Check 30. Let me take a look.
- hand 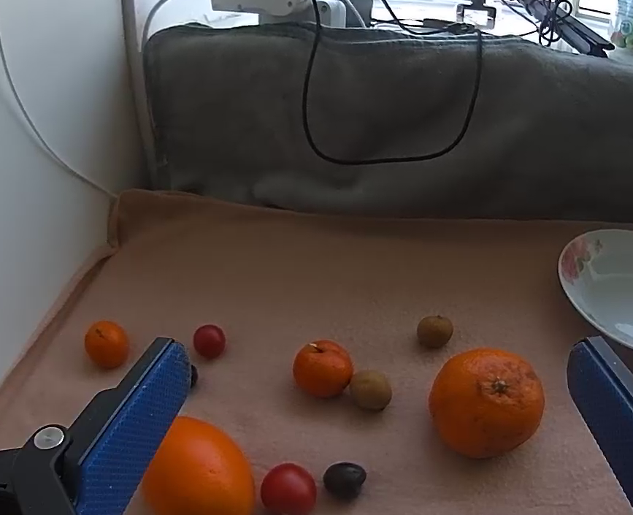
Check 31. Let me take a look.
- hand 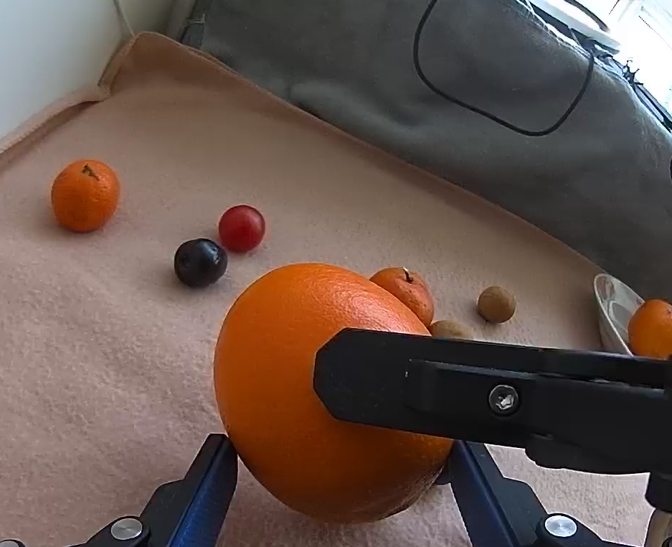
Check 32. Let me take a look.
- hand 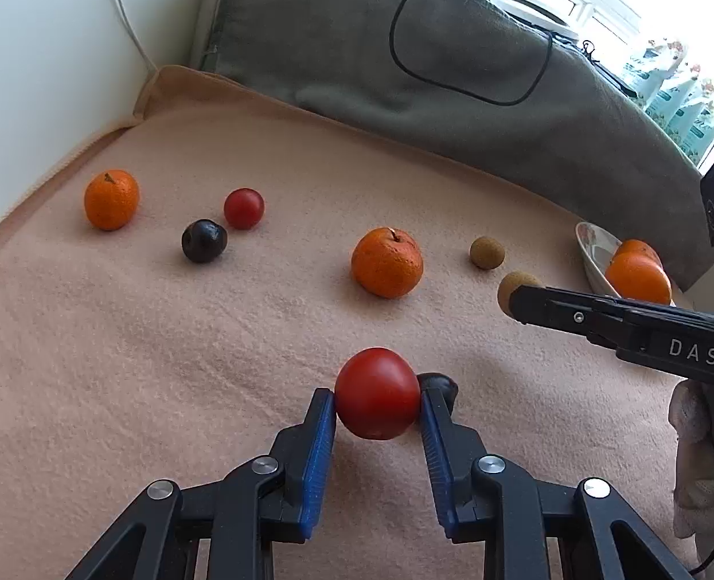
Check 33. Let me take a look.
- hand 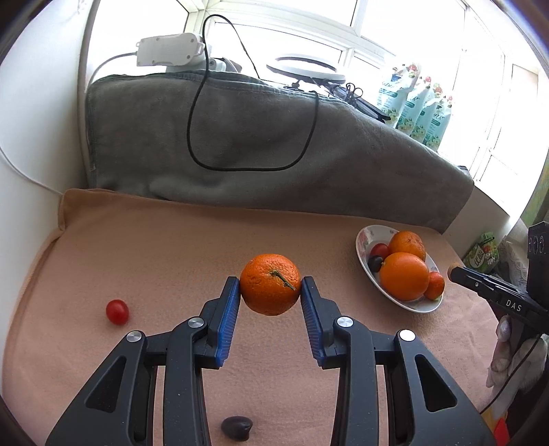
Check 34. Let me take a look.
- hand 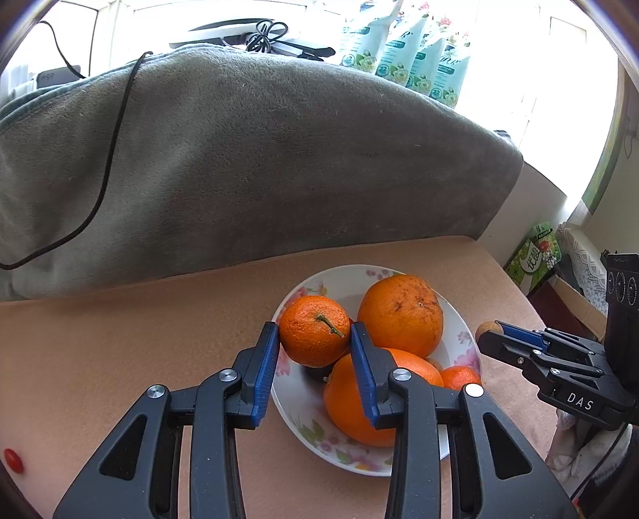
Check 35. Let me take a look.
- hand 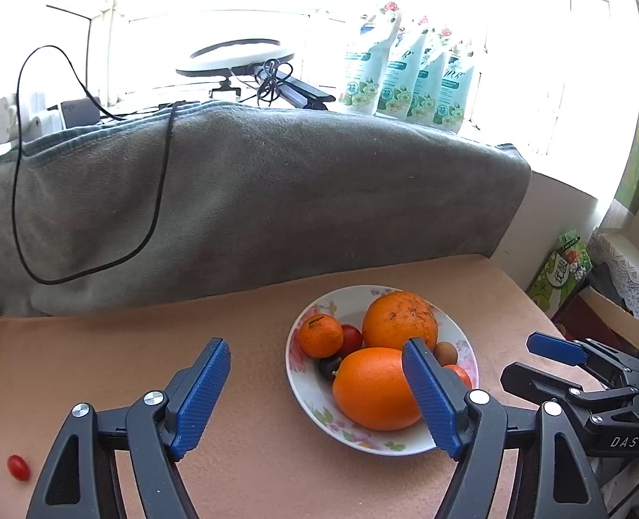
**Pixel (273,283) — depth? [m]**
about 0.294 meters

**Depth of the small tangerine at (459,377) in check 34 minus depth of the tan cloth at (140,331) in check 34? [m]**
about -0.030 meters

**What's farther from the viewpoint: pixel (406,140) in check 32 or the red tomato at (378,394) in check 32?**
pixel (406,140) in check 32

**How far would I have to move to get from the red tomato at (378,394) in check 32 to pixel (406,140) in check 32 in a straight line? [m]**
about 0.298 meters

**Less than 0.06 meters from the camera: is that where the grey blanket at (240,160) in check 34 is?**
no

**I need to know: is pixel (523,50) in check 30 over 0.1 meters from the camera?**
yes

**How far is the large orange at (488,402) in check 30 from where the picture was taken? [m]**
about 0.234 meters

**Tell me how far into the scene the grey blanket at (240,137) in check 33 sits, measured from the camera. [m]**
about 0.246 meters

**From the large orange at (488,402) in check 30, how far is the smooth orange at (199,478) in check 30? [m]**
about 0.161 meters

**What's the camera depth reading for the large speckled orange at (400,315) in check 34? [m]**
about 0.156 meters

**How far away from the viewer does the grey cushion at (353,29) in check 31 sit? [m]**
about 0.335 meters

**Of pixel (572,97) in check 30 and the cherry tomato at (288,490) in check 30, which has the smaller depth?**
the cherry tomato at (288,490) in check 30

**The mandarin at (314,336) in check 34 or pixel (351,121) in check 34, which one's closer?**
the mandarin at (314,336) in check 34

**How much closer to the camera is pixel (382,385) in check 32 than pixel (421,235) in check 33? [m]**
0.290 meters

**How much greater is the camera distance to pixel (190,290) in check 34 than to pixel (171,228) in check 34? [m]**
about 0.043 meters

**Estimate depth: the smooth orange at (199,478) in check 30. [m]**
about 0.201 meters

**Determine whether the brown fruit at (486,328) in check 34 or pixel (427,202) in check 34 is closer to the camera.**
the brown fruit at (486,328) in check 34

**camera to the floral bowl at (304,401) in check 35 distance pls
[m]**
about 0.184 meters

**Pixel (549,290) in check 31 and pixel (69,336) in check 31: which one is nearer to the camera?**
pixel (69,336) in check 31

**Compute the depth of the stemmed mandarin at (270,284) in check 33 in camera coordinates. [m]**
about 0.107 meters

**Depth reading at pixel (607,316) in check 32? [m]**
about 0.108 meters

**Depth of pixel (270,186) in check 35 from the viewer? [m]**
about 0.217 meters

